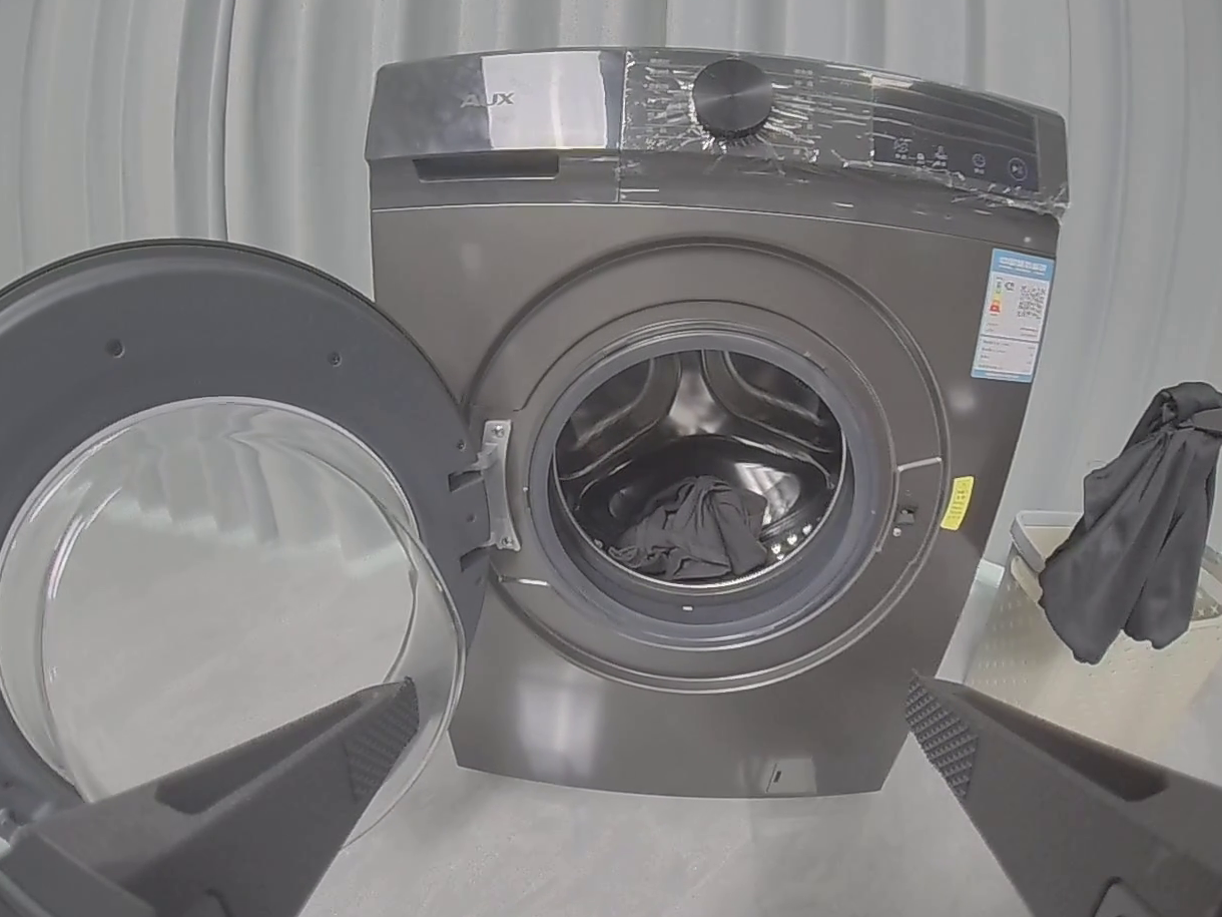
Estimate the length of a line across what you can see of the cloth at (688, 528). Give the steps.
Physical size ≈ 18.7 cm
Edge pixels: (624, 533), (762, 523)
Size in the image = sqrt((762 - 624)^2 + (533 - 523)^2) = 138 px
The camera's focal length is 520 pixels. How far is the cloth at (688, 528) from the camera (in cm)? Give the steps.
Depth = focal length * physical size / size in the image = 520 * 18.7 / 138 = 70.5 cm
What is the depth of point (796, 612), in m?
0.510
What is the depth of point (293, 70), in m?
0.776
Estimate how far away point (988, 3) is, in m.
0.728
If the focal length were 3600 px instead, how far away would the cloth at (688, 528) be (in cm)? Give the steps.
Depth = focal length * physical size / size in the image = 3600 * 18.7 / 138 = 487.8 cm
